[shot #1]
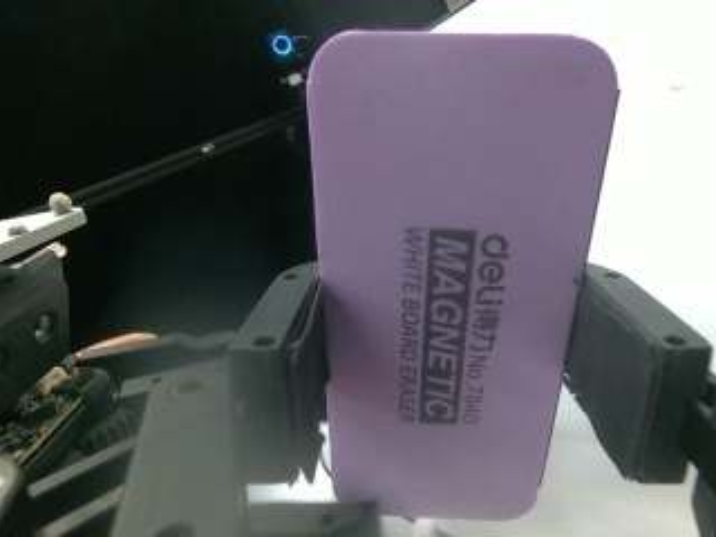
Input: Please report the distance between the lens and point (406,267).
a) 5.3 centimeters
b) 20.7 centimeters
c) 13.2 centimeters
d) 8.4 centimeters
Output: d
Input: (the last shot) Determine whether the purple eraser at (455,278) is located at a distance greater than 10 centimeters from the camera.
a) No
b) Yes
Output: a
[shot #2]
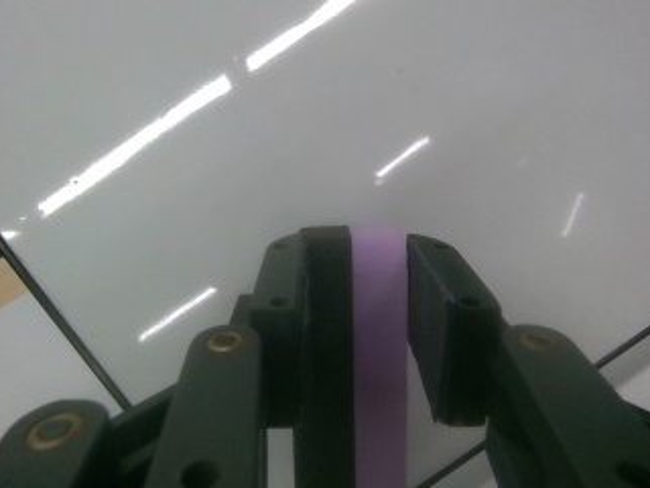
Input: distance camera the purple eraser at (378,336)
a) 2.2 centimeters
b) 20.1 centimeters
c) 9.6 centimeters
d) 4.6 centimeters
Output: c
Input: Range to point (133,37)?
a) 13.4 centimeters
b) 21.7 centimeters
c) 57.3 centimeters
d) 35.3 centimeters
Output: a
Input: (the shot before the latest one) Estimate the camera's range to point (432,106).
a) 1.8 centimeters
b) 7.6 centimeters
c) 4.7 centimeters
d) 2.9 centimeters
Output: b
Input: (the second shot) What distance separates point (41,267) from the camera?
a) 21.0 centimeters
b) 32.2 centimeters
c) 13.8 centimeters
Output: c
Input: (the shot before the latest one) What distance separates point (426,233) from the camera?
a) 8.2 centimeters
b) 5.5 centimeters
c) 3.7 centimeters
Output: a
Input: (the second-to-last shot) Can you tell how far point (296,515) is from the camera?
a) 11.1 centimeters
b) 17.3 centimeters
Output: a
